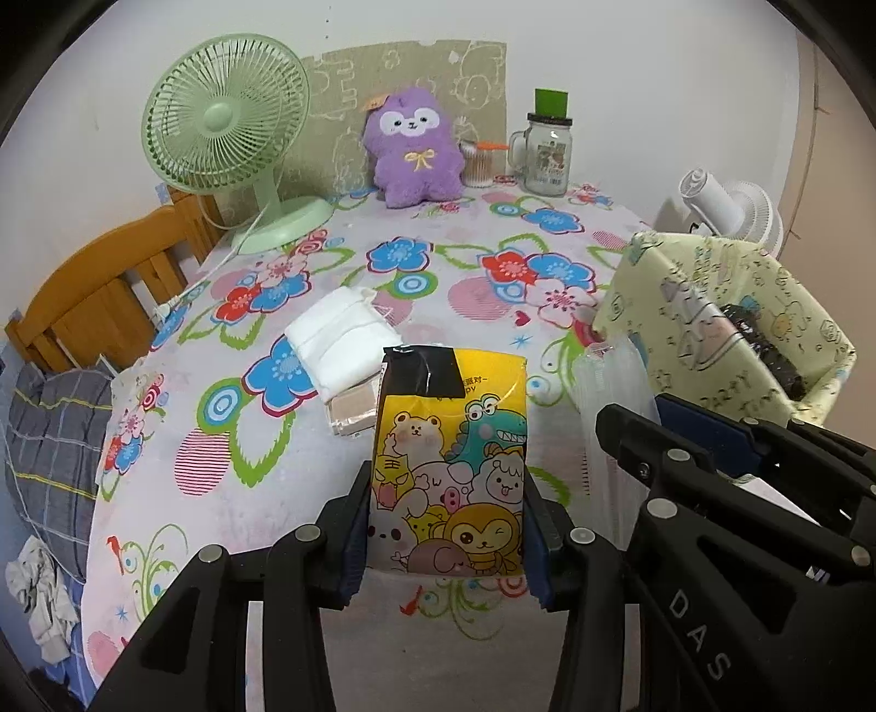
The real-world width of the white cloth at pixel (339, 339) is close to 6.9 cm.
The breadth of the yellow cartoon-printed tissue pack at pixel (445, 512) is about 4.5 cm.
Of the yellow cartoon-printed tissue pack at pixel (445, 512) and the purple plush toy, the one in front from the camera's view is the yellow cartoon-printed tissue pack.
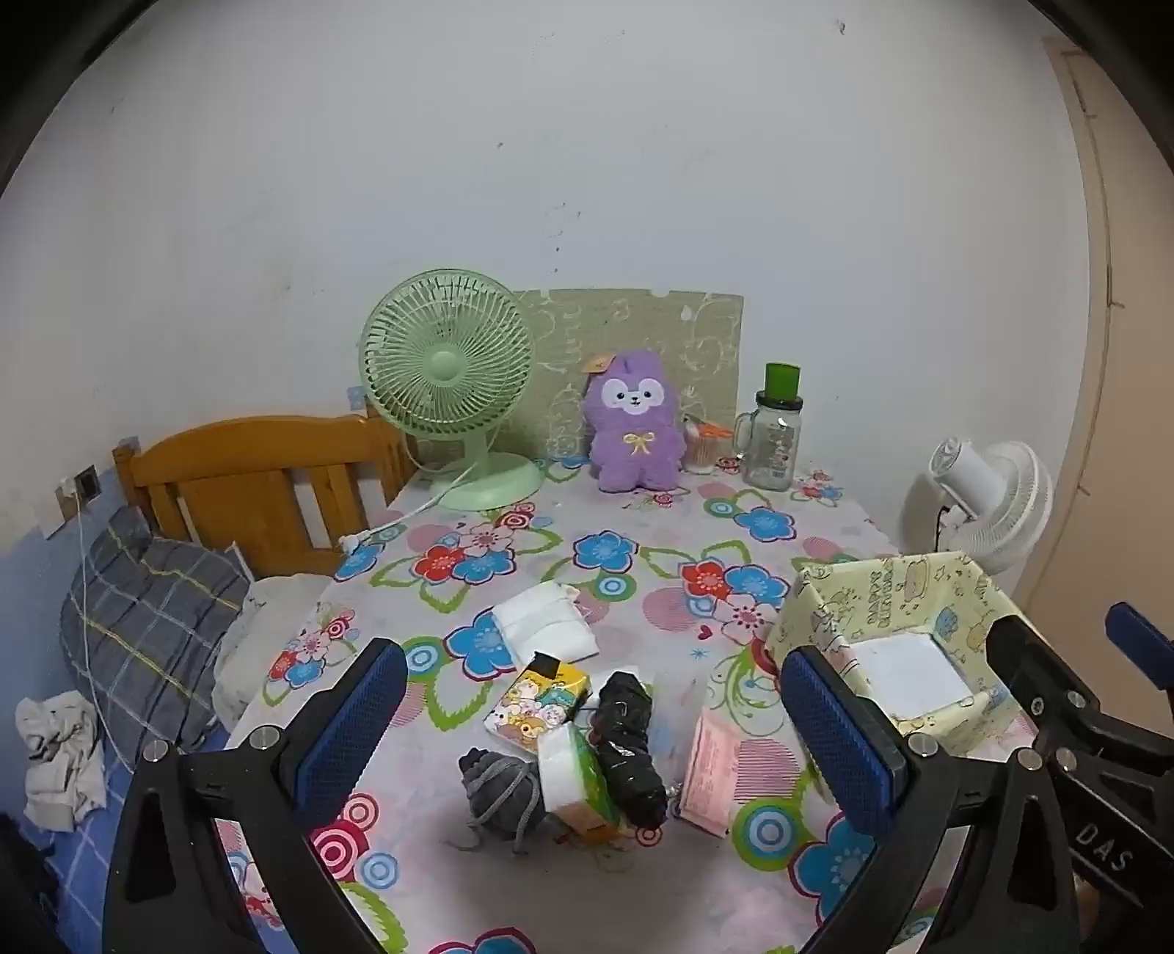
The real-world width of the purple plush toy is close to 12.7 cm.
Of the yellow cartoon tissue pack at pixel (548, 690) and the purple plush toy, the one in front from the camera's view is the yellow cartoon tissue pack.
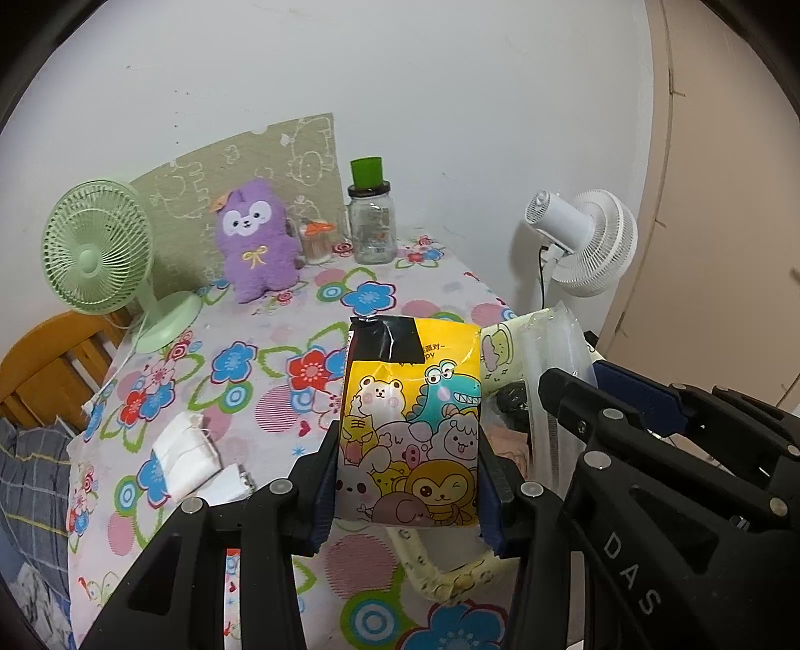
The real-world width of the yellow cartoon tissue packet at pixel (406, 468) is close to 4.5 cm.
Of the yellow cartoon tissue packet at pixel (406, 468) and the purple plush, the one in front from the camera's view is the yellow cartoon tissue packet.
